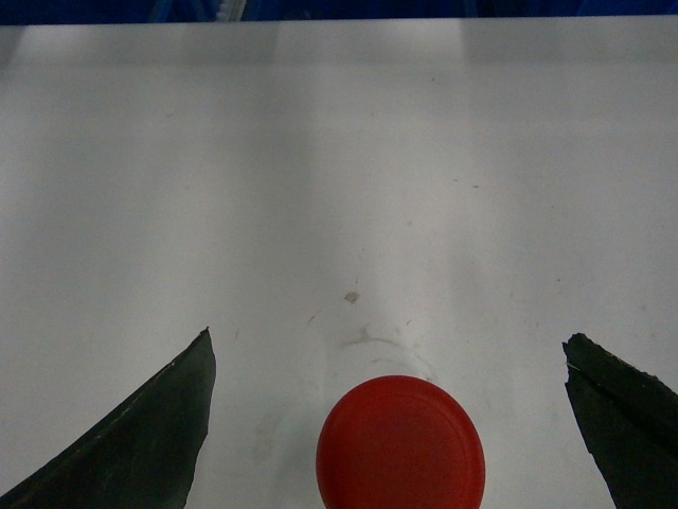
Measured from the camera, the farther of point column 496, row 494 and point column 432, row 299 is point column 432, row 299.
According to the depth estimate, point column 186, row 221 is 201 millimetres from the camera.
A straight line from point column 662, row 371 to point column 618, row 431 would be 112 millimetres long.
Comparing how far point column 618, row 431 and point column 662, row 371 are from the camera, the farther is point column 662, row 371.
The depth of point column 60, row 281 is 192 millimetres.
